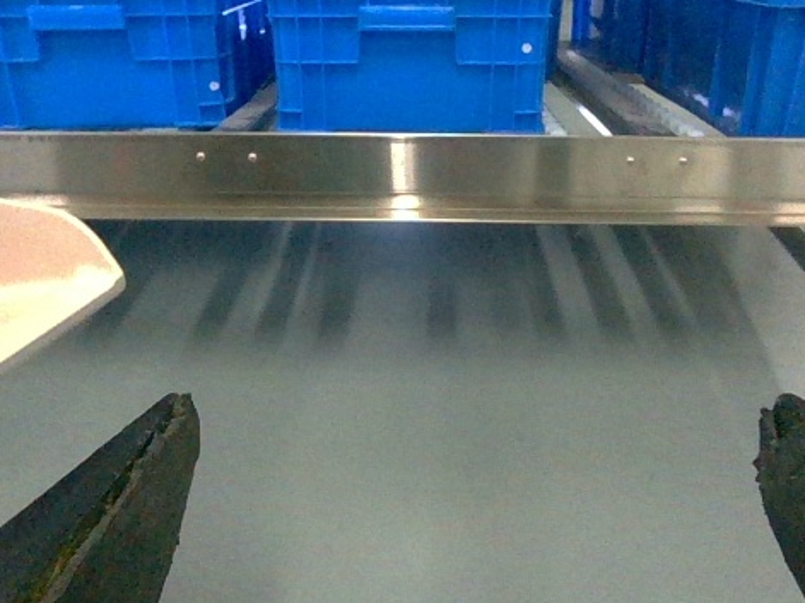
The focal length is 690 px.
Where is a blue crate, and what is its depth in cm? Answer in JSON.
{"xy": [376, 55], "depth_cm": 76.2}
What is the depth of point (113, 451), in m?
0.082
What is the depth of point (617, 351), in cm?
101.6
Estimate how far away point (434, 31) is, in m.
0.735
